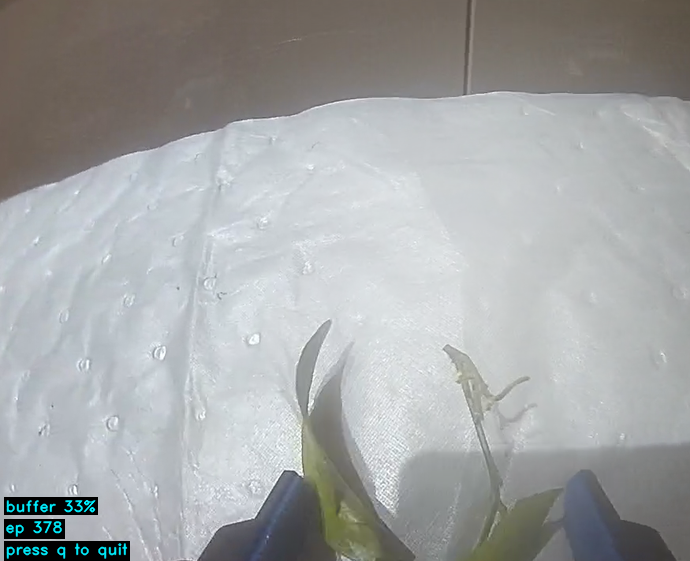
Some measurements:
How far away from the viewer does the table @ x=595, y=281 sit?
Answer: It's about 13.7 centimetres away.
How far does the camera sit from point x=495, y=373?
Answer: Depth: 12.7 centimetres.
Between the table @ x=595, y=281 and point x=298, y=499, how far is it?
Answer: roughly 10.8 centimetres
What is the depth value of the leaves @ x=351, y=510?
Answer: 11.0 centimetres, roughly.
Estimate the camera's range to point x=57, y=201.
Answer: I'd estimate 20.9 centimetres.
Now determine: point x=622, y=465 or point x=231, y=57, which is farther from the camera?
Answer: Point x=231, y=57, I'd say.
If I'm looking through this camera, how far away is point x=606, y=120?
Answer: Approximately 17.5 centimetres.
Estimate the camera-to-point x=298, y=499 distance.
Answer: Around 10.5 centimetres.
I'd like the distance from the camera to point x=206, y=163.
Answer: About 19.5 centimetres.
